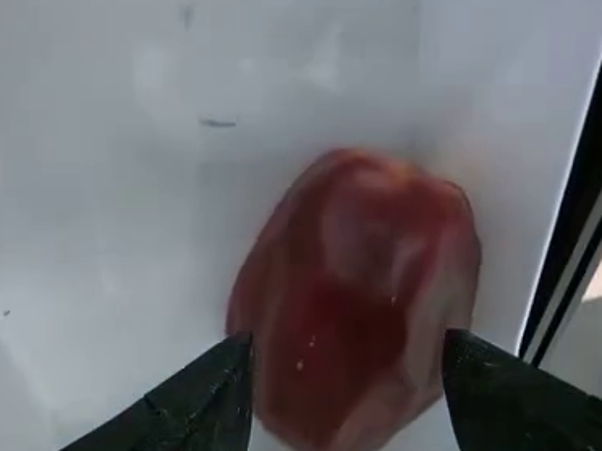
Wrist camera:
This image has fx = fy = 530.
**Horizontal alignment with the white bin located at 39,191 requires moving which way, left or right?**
Confirmed: left.

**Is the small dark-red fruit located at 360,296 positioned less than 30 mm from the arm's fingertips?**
Yes.

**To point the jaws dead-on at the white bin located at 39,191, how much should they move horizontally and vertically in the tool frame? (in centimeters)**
It's 7.7 cm to the left and 2.8 cm up.

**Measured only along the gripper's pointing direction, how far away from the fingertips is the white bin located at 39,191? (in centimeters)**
About 3.2 cm along the axis.

